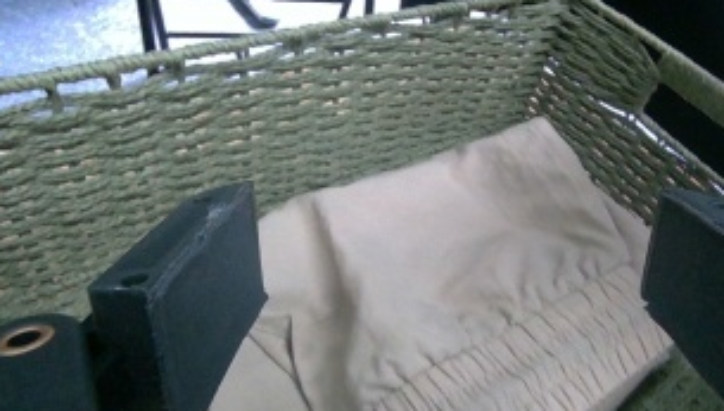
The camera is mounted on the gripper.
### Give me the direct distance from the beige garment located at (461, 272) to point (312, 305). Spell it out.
nine centimetres

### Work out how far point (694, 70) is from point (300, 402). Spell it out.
twenty-nine centimetres

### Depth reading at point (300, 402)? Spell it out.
twenty-four centimetres

